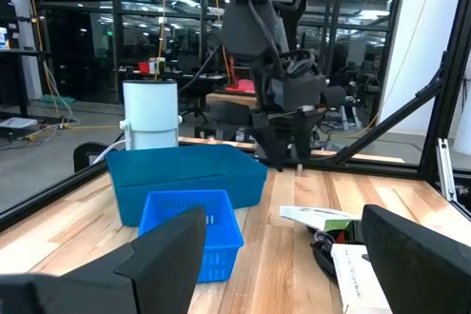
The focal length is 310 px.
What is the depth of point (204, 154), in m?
0.666
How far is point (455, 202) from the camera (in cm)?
63.9
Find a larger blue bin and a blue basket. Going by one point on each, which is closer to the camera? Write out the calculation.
Larger blue bin: at (203, 166), depth: about 66.9 cm
Blue basket: at (166, 204), depth: about 45.2 cm
Depths: 45.2 < 66.9
Closer to the camera: blue basket
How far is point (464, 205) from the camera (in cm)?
76.2
